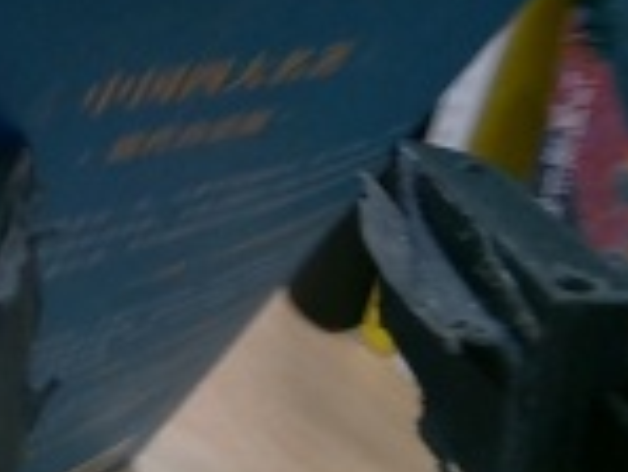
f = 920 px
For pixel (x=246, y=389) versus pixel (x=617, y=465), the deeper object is pixel (x=246, y=389).
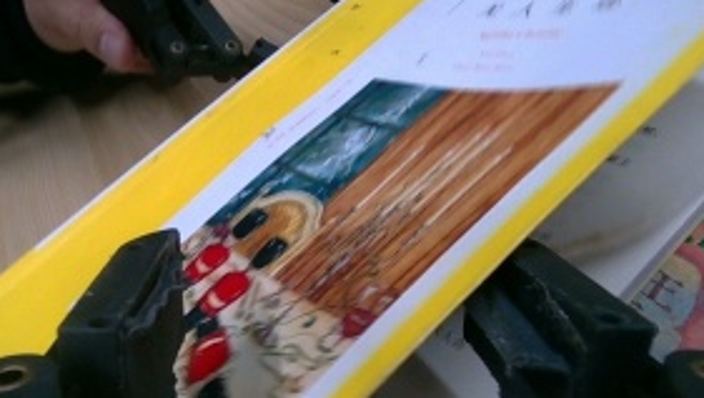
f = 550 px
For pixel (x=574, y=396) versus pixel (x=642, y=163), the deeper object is pixel (x=642, y=163).
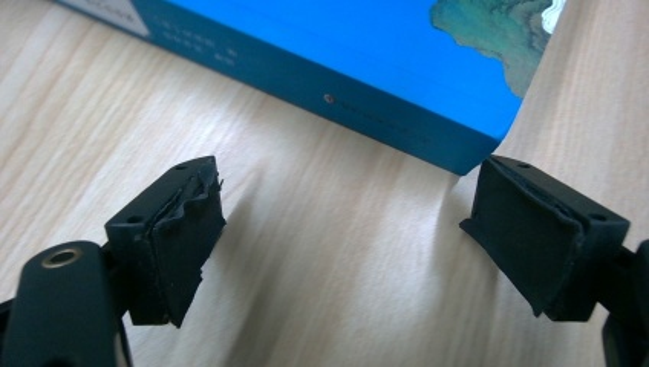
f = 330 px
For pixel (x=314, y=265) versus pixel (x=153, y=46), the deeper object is pixel (x=153, y=46).
